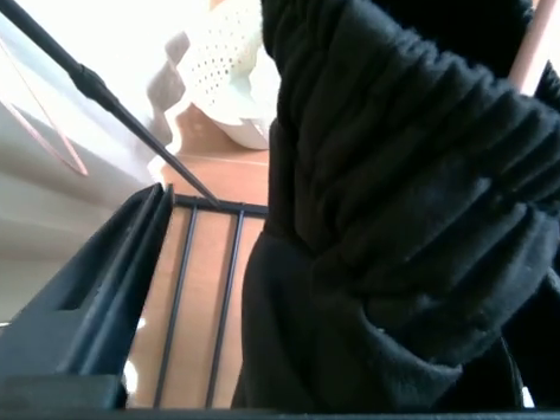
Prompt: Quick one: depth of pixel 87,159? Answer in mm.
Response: 1005

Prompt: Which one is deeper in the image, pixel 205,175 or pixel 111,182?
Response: pixel 205,175

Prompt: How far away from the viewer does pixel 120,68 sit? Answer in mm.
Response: 1093

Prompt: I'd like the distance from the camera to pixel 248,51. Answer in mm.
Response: 1338

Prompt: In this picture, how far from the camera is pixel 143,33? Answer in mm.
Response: 1185

